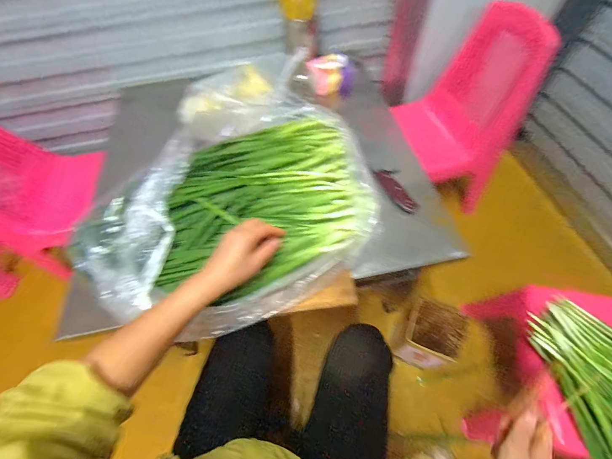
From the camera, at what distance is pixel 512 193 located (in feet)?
4.467

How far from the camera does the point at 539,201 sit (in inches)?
49.59

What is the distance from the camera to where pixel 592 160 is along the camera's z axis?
1.055 m

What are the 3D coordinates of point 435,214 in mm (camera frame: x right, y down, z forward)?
(510, -59, 1082)

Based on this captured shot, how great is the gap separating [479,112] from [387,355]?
79.7 centimetres

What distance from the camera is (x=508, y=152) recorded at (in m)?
1.341

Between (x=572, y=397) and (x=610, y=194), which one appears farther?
(x=610, y=194)

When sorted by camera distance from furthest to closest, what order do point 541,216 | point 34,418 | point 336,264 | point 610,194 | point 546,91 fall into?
point 541,216, point 546,91, point 610,194, point 336,264, point 34,418

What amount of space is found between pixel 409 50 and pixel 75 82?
1160 millimetres

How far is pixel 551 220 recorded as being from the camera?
1.211 meters

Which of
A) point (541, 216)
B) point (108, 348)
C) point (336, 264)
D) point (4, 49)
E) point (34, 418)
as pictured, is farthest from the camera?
point (541, 216)

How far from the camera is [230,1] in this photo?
79.4cm

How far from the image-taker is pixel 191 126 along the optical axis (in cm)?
50.3

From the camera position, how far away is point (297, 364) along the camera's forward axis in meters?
0.859

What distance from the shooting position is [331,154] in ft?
1.702

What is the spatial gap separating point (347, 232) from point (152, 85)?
0.892 metres

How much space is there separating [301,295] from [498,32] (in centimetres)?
89.9

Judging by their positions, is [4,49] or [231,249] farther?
[4,49]

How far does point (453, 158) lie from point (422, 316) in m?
0.612

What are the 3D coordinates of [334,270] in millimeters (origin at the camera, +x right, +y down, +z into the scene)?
(47, 71, 468)

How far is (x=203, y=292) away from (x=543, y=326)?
2.088 ft

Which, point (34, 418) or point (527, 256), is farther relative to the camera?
point (527, 256)

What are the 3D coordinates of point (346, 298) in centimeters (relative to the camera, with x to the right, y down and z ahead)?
(7.0, 12.3, 48.4)
